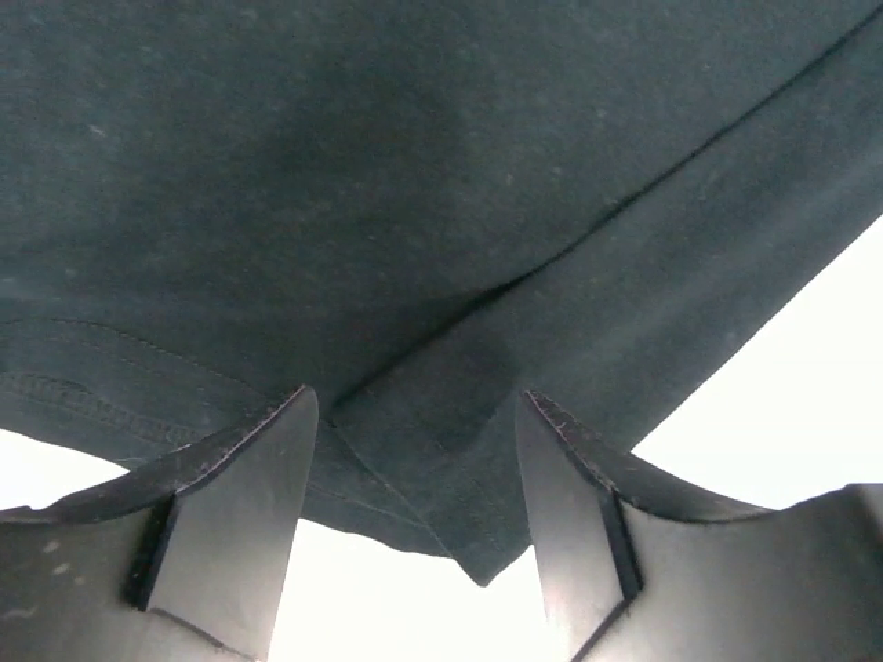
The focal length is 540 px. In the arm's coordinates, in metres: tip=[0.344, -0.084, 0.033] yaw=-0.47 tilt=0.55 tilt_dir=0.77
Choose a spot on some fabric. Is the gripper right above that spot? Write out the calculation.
Fabric: pixel (415, 210)
Where the gripper would land: (410, 385)
Gap right in the picture ≈ 0.001 m
Gap up in the picture ≈ 0.051 m
Picture right, in the arm's axes = (cos(yaw), sin(yaw)) = (cos(-0.47), sin(-0.47)) = (0.892, -0.453)
Picture up, in the arm's axes = (-sin(yaw), cos(yaw)) = (0.453, 0.892)
Move = gap right × picture right + gap up × picture up = 0.001 × (0.892, -0.453) + 0.051 × (0.453, 0.892) = (0.024, 0.045) m
Target = tip + move = (0.344, -0.084) + (0.024, 0.045) = (0.368, -0.039) m
Length of the move = √(0.024² + 0.045²) = 0.051 m
Lined up (within 0.02 m)? 0.051 ≥ 0.02, so no
